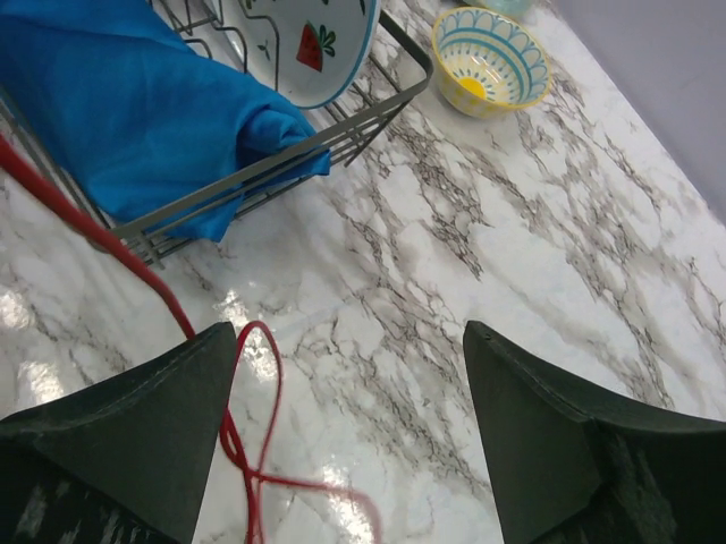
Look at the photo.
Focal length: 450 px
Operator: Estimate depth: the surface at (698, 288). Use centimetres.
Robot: Maybe 45.8 cm.
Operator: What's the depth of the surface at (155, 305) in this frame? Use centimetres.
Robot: It's 31.2 cm away.
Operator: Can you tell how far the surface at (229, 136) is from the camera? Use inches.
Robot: I'd say 9.1 in.
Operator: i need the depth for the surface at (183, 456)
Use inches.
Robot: It's roughly 4.2 in from the lens.
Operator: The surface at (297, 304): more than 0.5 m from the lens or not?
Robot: No
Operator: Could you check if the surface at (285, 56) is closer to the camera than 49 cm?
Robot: Yes
